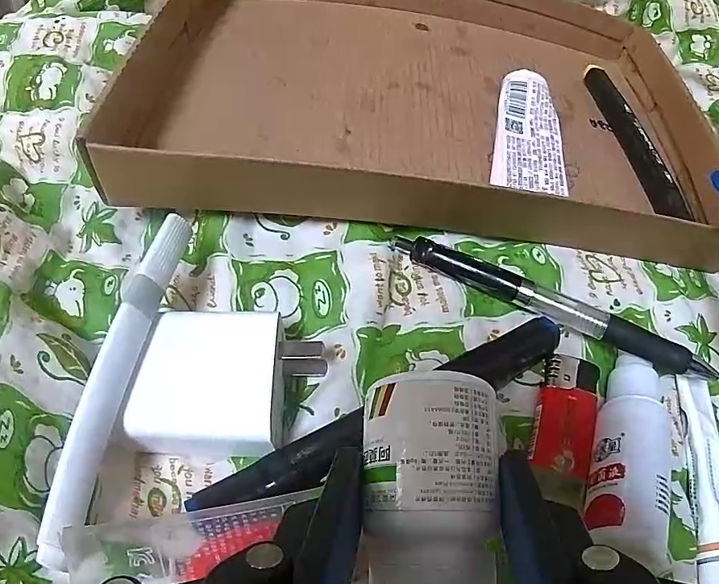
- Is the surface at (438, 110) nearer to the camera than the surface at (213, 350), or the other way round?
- The surface at (213, 350)
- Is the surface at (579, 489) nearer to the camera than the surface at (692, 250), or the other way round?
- The surface at (579, 489)
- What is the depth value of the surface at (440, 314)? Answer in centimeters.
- Approx. 18.8 centimetres
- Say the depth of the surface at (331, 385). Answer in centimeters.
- Approx. 16.8 centimetres
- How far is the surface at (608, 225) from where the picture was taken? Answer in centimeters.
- Approx. 18.3 centimetres
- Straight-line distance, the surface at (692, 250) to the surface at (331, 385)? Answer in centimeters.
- Approx. 17.3 centimetres
